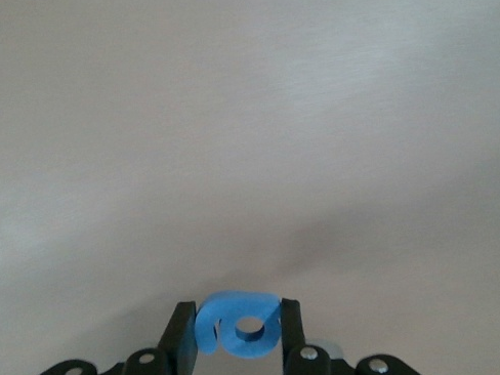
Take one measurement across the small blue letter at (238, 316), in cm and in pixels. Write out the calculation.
Real span ~ 2.5 cm
Edge pixels: (238, 291), (238, 357)
Span in pixels = 357 - 291 = 66 px
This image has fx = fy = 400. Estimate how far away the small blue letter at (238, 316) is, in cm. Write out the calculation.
Depth = focal length * real span / span in pixels = 400 * 2.5 / 66 = 15.2 cm
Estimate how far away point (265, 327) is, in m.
0.151
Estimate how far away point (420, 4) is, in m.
0.206
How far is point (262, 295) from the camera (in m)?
0.155
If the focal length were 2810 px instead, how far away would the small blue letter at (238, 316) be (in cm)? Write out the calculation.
Depth = focal length * real span / span in pixels = 2810 * 2.5 / 66 = 106.4 cm
